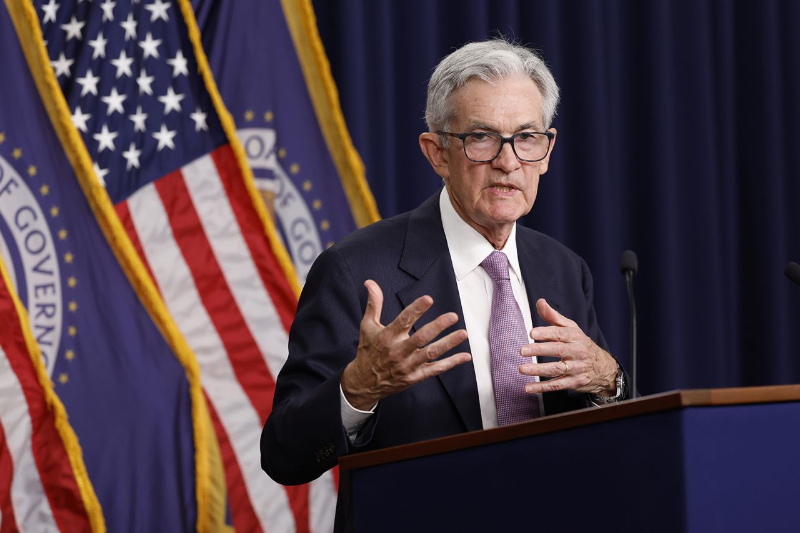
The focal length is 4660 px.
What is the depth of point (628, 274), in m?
6.37
